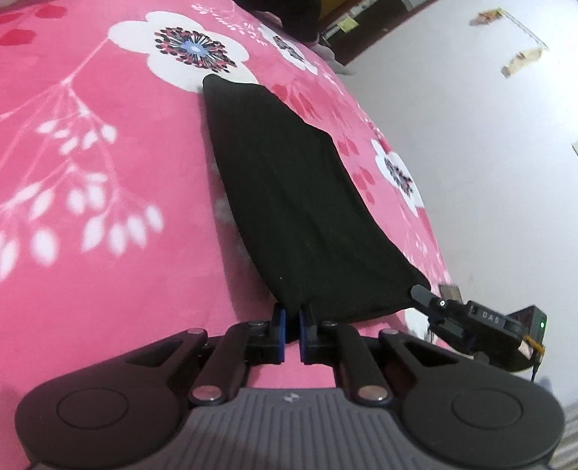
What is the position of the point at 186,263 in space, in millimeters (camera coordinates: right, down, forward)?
(-66, 18, 174)

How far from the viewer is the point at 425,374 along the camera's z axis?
2.45 inches

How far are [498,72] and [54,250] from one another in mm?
1843

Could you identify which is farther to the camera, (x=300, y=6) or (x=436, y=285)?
(x=300, y=6)

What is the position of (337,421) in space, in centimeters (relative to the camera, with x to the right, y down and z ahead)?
(1.0, 3.9, 4.9)

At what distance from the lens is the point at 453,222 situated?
1.27 meters

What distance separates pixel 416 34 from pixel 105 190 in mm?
2064

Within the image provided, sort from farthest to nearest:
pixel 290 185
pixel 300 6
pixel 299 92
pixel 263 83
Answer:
pixel 300 6
pixel 299 92
pixel 263 83
pixel 290 185

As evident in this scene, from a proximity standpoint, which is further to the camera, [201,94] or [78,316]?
[201,94]

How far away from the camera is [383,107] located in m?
1.58

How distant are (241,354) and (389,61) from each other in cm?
202.3

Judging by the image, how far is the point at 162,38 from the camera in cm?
28.9

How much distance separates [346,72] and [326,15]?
133.0 centimetres

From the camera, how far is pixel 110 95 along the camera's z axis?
0.19 meters

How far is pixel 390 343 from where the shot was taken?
0.279 feet

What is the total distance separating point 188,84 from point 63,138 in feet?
0.57

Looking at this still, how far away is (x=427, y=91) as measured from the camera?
4.521 ft

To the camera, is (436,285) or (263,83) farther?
(436,285)

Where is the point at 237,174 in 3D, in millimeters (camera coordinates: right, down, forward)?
(-43, -50, 231)

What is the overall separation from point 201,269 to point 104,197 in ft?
0.27

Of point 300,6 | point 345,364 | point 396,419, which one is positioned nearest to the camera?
point 396,419

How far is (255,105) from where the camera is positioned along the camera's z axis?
303 millimetres

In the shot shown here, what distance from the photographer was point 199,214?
0.20m
